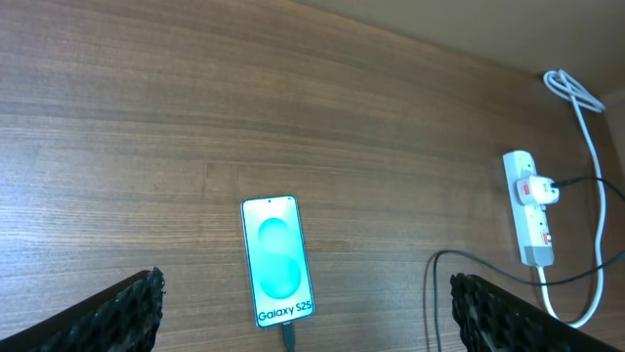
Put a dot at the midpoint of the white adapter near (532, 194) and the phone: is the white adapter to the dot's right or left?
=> right
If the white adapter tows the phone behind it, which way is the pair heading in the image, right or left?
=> right
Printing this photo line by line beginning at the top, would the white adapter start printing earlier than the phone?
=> yes
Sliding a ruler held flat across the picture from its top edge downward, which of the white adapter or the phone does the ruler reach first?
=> the white adapter
